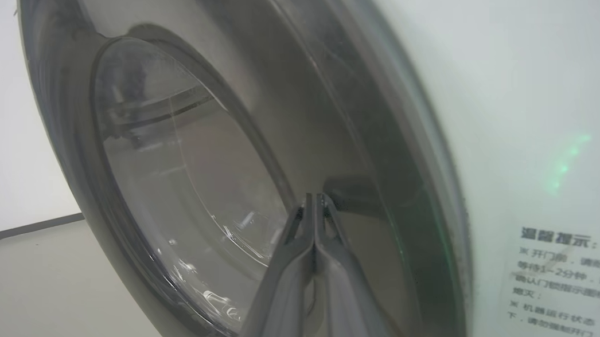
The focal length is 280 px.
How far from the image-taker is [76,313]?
836 mm

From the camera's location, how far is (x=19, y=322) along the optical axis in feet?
2.60

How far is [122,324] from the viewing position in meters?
0.79

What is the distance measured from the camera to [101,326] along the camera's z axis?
784 mm
